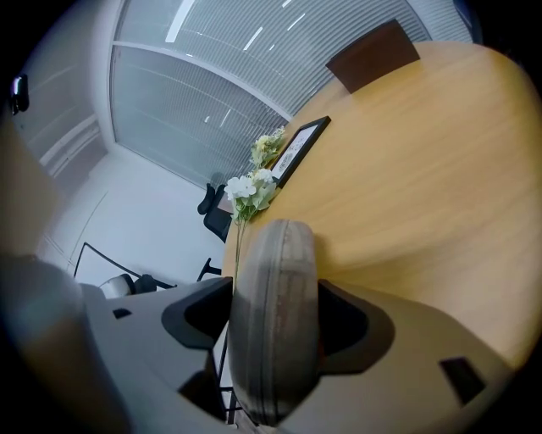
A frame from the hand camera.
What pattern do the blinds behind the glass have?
thin parallel stripes

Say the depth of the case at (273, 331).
The case at (273, 331) sits 2.1 in from the camera.

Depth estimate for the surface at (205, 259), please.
The surface at (205, 259) lies at roughly 48.2 in from the camera.

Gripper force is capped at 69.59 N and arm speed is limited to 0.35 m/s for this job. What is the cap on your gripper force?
69.59 N

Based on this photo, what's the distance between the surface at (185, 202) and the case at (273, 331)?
From the surface at (185, 202) to the case at (273, 331) it is 61.0 in.

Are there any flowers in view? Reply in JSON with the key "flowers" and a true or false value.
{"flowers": true}

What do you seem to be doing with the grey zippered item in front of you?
gripping it at a table

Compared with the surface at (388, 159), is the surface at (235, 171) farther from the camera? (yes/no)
Yes.

